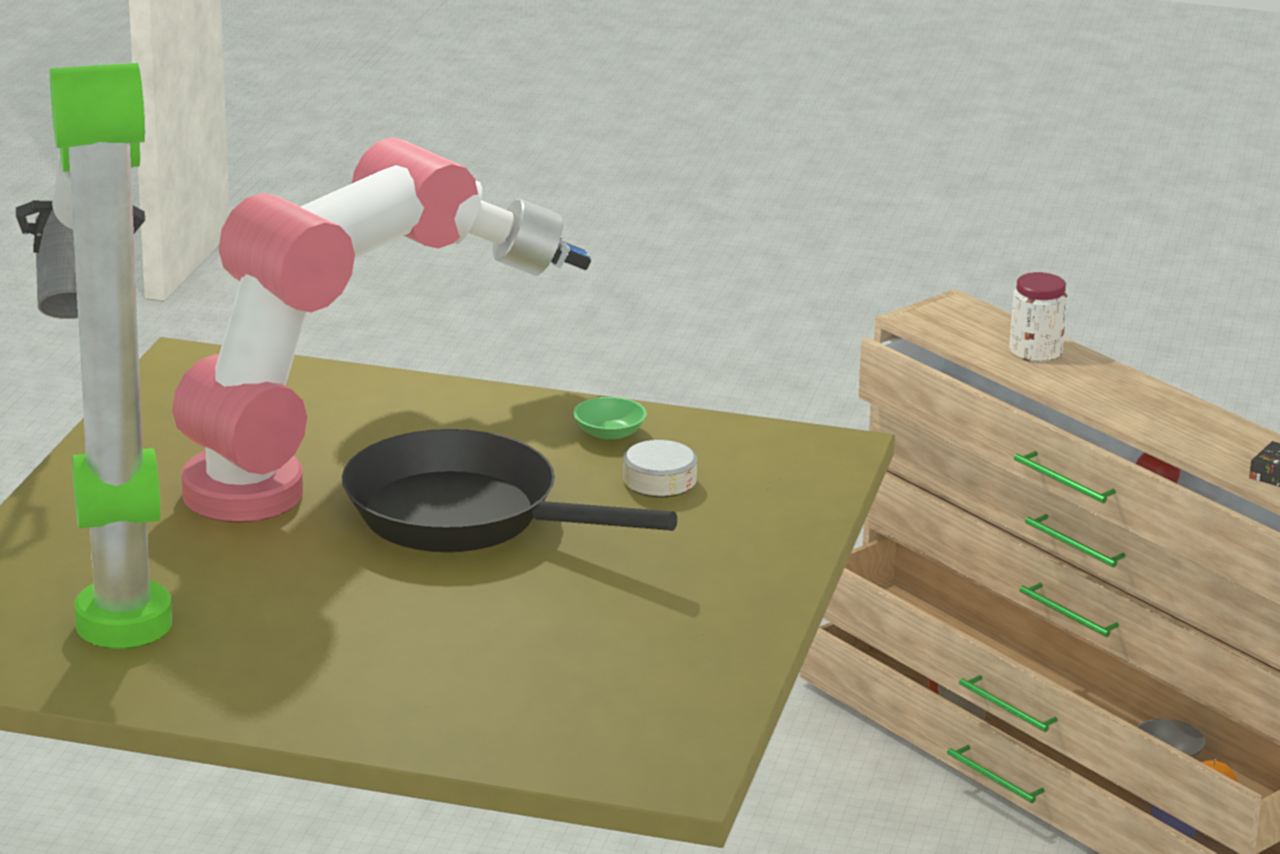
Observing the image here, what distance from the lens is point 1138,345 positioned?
619.6 cm

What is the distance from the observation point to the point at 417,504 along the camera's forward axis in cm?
369.9

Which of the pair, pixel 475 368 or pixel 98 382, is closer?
pixel 98 382

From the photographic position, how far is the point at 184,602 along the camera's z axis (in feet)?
11.471

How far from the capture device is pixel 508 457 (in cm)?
375.7

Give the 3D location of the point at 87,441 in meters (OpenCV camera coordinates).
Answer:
(-0.563, 0.015, 3.323)

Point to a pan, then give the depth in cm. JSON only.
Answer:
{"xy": [467, 491], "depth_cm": 373.0}

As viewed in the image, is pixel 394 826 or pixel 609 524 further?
pixel 394 826

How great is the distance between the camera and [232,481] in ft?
12.030

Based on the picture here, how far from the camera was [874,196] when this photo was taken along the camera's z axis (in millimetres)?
6836

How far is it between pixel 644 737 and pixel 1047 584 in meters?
1.590

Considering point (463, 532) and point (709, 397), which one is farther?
point (709, 397)

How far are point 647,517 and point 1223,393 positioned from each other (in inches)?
105.97

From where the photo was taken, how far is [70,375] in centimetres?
599.0

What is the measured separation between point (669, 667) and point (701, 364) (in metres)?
2.716

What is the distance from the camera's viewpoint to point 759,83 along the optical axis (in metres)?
7.428

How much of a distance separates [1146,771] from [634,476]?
1145mm

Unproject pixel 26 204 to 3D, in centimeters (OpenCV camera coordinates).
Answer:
(-69.9, -25.4, 372.1)

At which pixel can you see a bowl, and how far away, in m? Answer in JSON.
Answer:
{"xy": [609, 417], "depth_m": 3.902}
